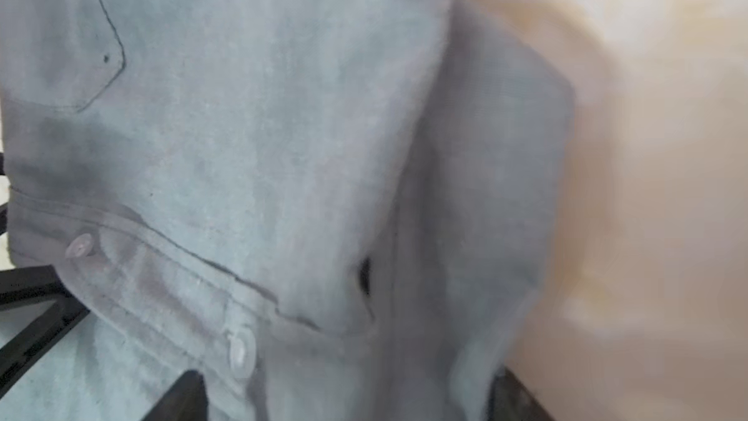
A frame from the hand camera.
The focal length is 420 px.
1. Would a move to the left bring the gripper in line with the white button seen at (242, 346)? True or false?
True
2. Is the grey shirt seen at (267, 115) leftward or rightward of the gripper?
Left
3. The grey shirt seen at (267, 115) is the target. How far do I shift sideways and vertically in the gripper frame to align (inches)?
Left: 0.7 in; up: 1.8 in
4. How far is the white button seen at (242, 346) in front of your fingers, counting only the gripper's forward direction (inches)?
1.0 in
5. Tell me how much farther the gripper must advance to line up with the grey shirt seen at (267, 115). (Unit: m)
0.045 m
